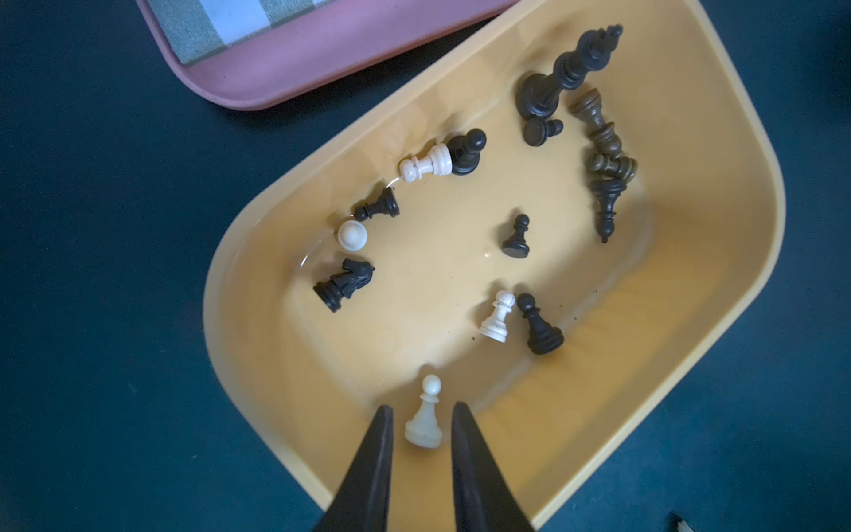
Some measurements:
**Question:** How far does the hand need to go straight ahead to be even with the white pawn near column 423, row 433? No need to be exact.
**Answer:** 4 centimetres.

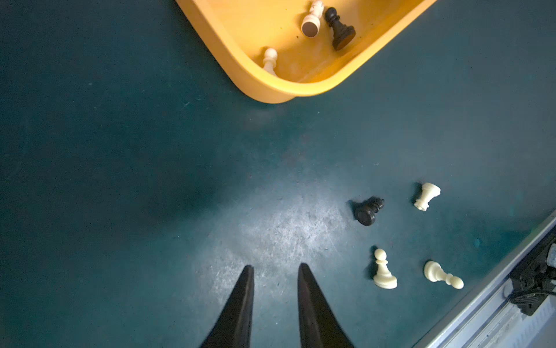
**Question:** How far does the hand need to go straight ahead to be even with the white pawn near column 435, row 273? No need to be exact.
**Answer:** 8 centimetres.

